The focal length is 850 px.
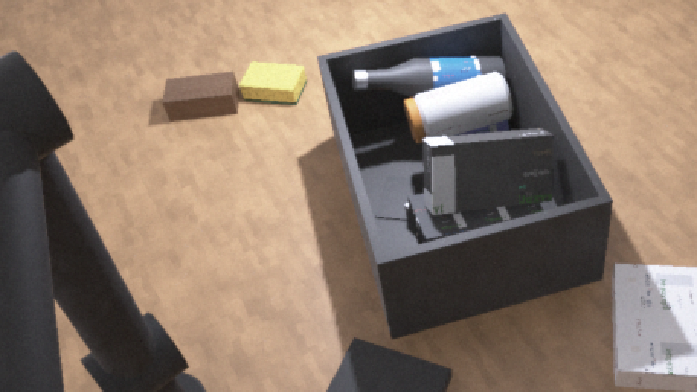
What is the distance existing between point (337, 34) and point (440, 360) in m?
0.706

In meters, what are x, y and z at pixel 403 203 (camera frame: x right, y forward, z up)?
(0.083, 1.287, -0.011)

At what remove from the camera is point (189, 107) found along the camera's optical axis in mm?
1460

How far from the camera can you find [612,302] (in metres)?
1.127

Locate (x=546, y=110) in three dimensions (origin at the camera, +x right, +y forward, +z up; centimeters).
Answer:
(27.6, 116.8, 11.9)

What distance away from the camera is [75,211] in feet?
2.481

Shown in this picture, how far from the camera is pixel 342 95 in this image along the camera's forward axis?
133.4cm

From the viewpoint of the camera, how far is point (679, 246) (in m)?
1.172

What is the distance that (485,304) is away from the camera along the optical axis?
3.726 ft

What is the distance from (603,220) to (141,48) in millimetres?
963

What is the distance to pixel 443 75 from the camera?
1.274 m

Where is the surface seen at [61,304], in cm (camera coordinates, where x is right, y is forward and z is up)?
(-26.7, 84.2, -10.0)

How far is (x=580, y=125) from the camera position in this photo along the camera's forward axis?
1346 mm

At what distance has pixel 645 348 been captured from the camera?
1.037 m
